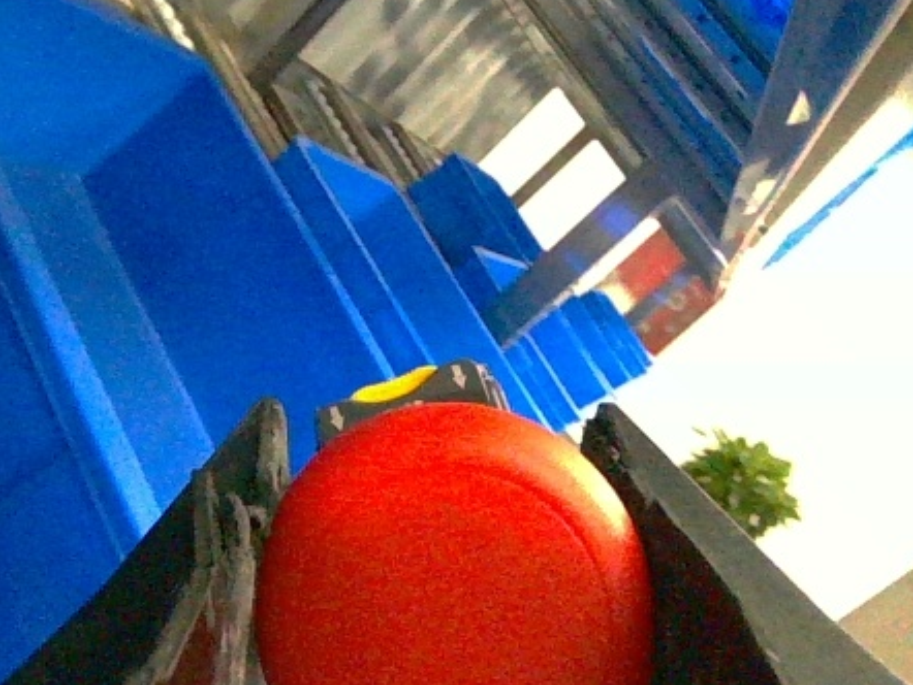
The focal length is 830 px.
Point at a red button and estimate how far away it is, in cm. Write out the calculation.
Location: (453, 582)
Edge pixels: (263, 568), (645, 568)
Size in the image = 645 − 263 = 382 px
Actual size ≈ 3.4 cm
Depth = focal length × actual size / size in the image = 830 × 3.4 / 382 = 7.4 cm
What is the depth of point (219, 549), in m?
0.07
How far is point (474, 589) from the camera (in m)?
0.07
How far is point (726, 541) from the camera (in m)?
0.07
